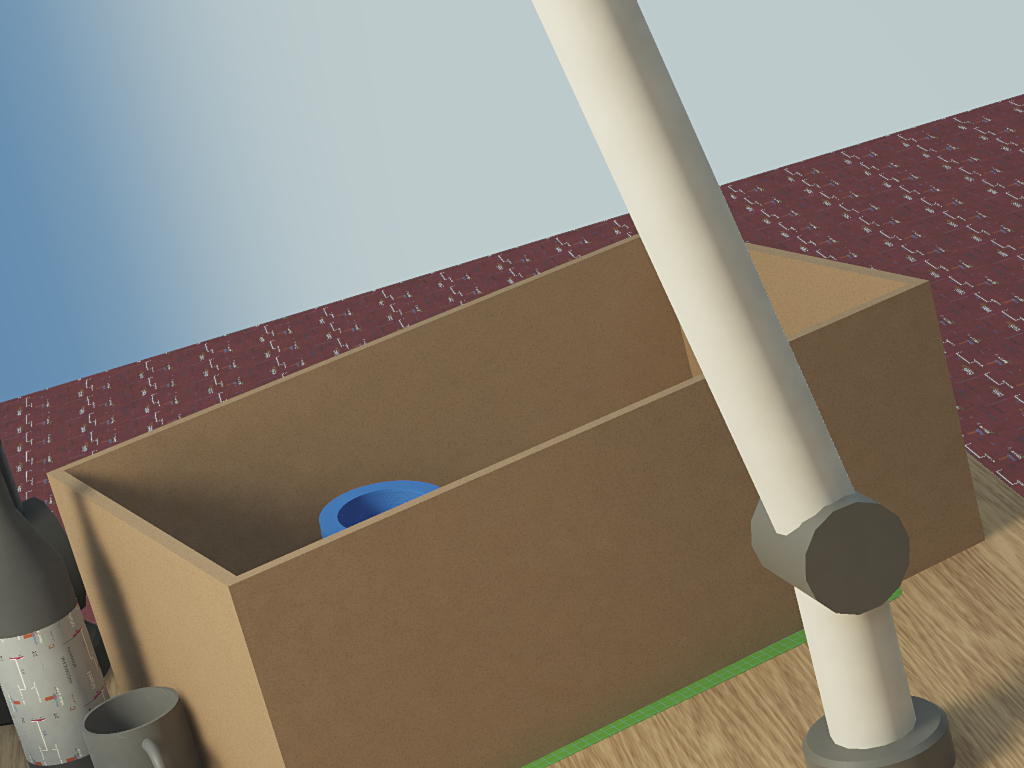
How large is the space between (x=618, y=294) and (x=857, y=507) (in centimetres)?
69.9

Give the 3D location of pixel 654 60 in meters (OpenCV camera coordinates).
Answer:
(0.085, -0.192, 1.530)

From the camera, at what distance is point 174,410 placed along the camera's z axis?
617.4cm

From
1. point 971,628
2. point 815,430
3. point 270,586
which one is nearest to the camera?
point 815,430

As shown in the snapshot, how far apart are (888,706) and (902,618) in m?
0.27

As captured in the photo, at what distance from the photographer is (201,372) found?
21.082 ft

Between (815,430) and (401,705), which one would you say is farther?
(401,705)

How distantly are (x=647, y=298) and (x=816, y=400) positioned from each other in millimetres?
398

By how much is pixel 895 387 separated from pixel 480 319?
0.42 meters

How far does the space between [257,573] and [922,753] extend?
1.504 ft

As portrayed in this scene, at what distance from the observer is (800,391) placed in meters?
1.61

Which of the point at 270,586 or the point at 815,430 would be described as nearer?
the point at 815,430

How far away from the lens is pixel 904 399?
6.469 ft

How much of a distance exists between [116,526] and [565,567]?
34.9 cm

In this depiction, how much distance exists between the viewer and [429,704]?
1.82 meters

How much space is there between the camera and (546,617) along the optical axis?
1.85m

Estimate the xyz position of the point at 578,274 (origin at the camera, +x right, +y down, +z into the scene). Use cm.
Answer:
(5.9, -9.7, 226.9)

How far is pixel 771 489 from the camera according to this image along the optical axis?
162.9cm

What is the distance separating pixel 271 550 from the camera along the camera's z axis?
2173 mm

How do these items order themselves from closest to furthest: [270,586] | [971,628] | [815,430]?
[815,430], [270,586], [971,628]

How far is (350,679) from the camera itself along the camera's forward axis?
70.37 inches

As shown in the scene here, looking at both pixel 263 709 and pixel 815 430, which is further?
pixel 263 709

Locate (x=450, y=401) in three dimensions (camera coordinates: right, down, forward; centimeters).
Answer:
(-5.3, 1.5, 223.0)
